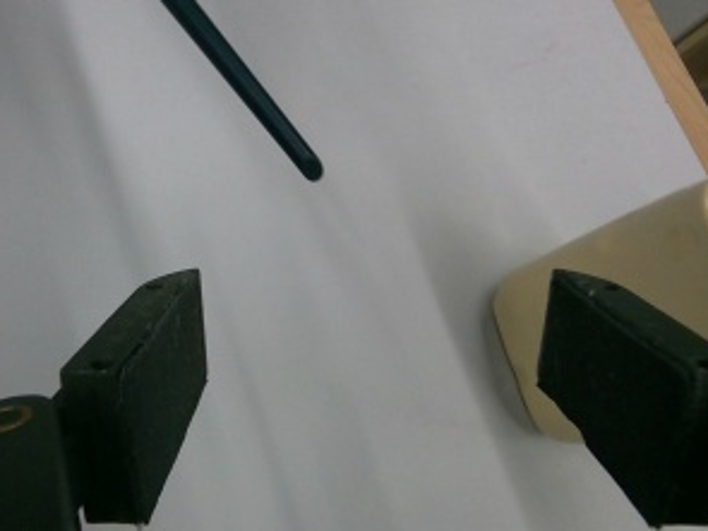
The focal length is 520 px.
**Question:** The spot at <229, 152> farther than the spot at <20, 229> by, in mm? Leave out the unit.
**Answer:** 45

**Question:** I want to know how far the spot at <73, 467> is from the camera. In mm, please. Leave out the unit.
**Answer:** 61

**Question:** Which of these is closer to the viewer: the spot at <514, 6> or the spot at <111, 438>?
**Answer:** spot at <111, 438>

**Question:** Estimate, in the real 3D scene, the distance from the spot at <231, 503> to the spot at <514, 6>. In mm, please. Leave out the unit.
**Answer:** 337

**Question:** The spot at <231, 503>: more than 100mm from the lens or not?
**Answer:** Yes

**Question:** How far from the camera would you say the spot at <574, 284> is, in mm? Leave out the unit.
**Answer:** 96

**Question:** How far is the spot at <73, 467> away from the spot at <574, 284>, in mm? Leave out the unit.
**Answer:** 84

